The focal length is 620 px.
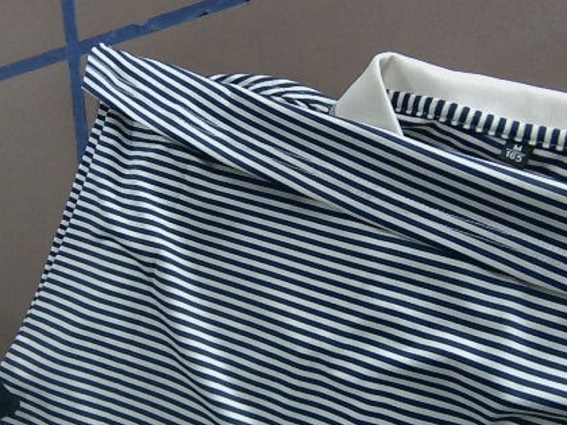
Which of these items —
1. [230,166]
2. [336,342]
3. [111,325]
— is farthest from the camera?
[111,325]

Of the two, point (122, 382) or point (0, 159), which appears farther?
point (0, 159)

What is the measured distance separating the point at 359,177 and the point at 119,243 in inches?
6.02

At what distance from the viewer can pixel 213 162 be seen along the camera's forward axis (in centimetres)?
35.7

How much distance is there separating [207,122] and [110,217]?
0.276ft

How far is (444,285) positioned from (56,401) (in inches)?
9.71

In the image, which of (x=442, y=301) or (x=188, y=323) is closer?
(x=442, y=301)

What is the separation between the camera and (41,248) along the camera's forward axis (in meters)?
0.42

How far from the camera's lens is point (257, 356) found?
0.34 m

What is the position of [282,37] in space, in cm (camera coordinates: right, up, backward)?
(0.0, 10.4, -37.9)

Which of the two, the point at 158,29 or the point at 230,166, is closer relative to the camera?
the point at 230,166

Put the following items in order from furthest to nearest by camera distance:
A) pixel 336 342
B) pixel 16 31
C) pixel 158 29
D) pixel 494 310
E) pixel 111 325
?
pixel 16 31
pixel 158 29
pixel 111 325
pixel 336 342
pixel 494 310

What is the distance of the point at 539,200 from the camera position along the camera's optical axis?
11.42 inches

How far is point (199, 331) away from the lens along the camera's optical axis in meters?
0.36

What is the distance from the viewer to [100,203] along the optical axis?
0.38 metres

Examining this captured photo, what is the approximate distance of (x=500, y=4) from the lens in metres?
0.34

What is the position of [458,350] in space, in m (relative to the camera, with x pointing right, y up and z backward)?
(0.085, -0.067, -0.297)

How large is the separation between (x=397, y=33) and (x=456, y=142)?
76 mm

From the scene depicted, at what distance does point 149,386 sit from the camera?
0.37 meters

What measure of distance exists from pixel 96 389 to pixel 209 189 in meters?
0.14

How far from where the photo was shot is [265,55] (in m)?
0.38

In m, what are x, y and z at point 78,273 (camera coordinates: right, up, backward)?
(-0.125, -0.037, -0.385)

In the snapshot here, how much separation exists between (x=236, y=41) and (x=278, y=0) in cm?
3.5
